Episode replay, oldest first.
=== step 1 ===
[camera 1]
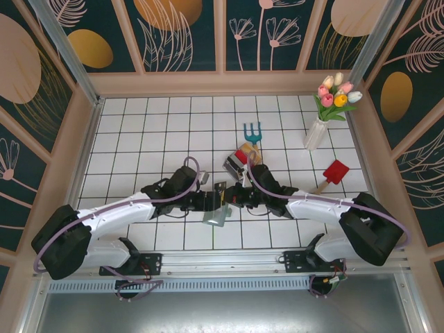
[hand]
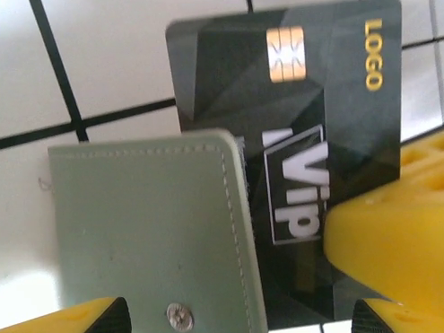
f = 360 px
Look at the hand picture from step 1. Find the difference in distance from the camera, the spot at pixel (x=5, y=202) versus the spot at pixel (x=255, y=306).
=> 1.8 inches
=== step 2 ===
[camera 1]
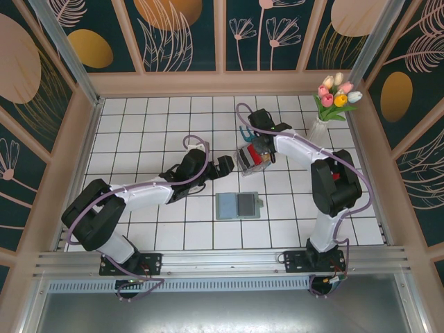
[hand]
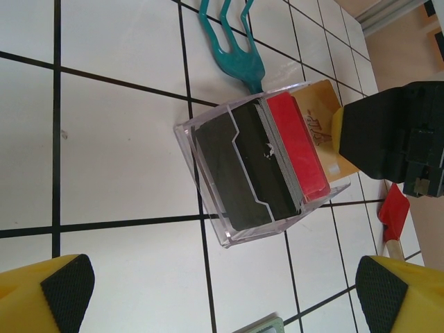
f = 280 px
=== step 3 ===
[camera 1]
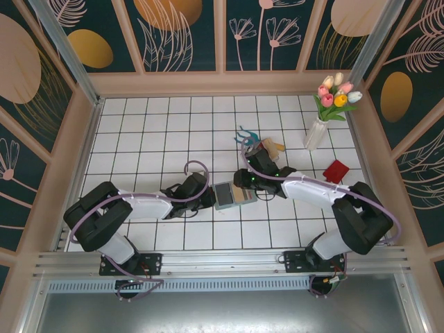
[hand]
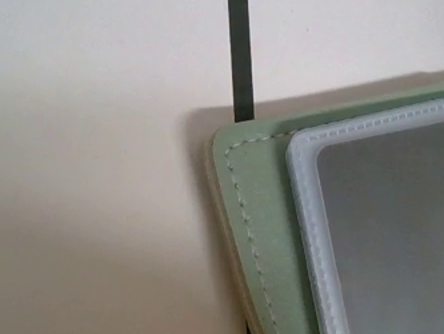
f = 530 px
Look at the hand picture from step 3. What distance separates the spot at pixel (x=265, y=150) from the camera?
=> 3.6 inches
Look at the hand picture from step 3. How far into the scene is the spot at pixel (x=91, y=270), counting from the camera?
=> 3.2 inches
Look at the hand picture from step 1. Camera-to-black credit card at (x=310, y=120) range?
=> 3.4 inches
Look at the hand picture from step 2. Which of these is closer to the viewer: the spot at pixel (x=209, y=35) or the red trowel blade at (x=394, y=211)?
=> the spot at pixel (x=209, y=35)
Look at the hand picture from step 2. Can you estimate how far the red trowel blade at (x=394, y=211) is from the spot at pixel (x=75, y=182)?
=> 18.5 inches
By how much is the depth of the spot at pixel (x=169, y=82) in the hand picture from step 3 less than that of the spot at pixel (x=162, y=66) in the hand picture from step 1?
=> 2.7 inches
